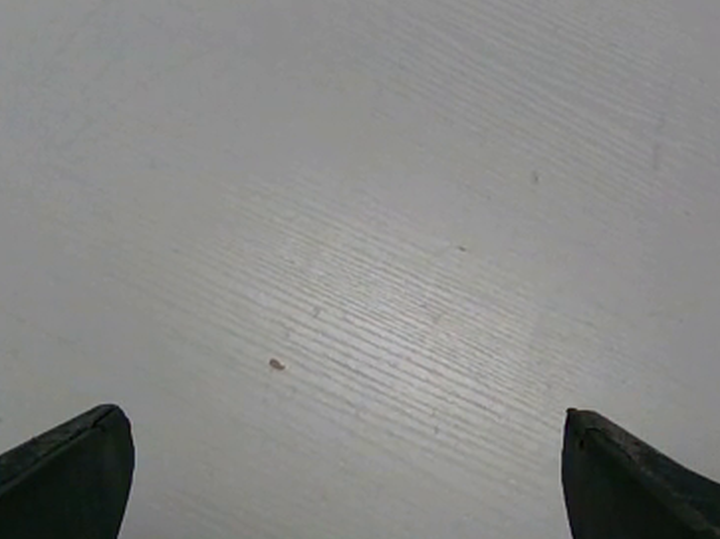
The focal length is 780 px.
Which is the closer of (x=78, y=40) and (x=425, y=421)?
(x=425, y=421)

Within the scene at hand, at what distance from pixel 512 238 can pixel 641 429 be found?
0.107 meters

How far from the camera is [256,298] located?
1.147 ft

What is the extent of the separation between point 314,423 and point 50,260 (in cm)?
13.6

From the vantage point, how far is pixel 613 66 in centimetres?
39.8

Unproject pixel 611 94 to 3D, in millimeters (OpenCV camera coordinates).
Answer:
(126, -87, 395)

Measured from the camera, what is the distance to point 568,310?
0.365 m

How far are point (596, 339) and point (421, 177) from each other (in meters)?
0.112

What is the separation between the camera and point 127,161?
0.358m

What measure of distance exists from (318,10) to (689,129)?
194 millimetres

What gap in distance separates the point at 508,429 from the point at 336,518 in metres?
0.087

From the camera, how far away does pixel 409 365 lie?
350mm

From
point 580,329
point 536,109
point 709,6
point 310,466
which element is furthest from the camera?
point 709,6

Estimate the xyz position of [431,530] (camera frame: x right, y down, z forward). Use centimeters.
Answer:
(3.2, 11.5, 33.4)

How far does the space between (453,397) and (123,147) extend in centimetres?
18.7

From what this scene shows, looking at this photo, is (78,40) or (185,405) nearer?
(185,405)

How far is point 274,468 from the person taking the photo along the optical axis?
33.3cm

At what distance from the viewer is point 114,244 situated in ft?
1.142

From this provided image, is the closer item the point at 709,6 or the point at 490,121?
the point at 490,121

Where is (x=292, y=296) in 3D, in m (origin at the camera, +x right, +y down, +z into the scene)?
(-0.030, 0.013, 0.352)

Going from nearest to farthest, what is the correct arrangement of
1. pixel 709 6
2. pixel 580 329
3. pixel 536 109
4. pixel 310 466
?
pixel 310 466 → pixel 580 329 → pixel 536 109 → pixel 709 6

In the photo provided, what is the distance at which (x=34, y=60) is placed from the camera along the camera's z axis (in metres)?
0.365

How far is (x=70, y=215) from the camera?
34.9 cm
